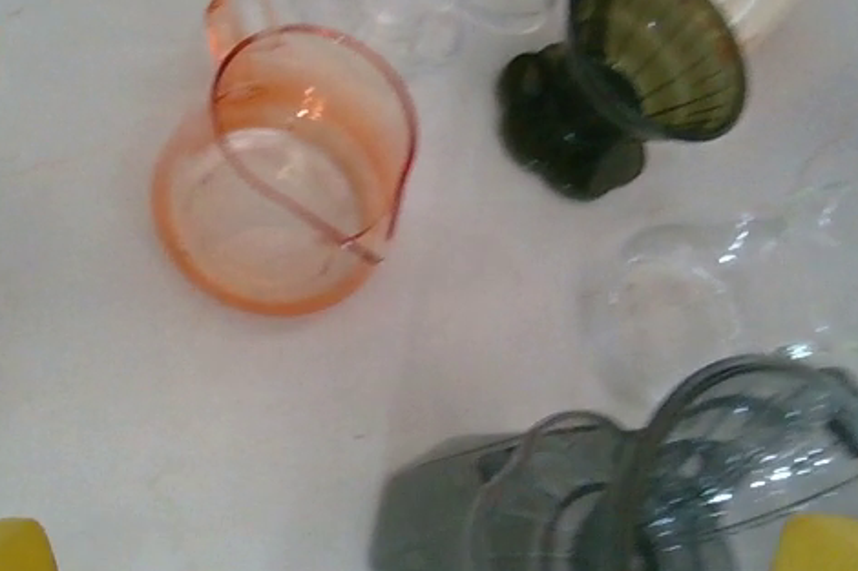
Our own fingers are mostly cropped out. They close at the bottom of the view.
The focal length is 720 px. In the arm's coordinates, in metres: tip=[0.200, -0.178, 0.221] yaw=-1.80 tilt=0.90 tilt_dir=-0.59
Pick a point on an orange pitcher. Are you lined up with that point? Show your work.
Orange pitcher: pixel (280, 179)
Spot straight below the gripper: (195, 564)
Gap right in the picture ≈ 0.022 m
Gap up in the picture ≈ 0.168 m
Picture right, in the arm's axes = (cos(yaw), sin(yaw)) = (cos(-1.80), sin(-1.80)) = (-0.227, -0.974)
Picture up, in the arm's axes = (-sin(yaw), cos(yaw)) = (0.974, -0.227)
Move = gap right × picture right + gap up × picture up = 0.022 × (-0.227, -0.974) + 0.168 × (0.974, -0.227) = (0.159, -0.060) m
Goal = tip + move = (0.200, -0.178) + (0.159, -0.060) = (0.359, -0.238) m
Length of the move = √(0.159² + (-0.060)²) = 0.170 m
Lined up (within 0.02 m)? 0.170 ≥ 0.02, so no
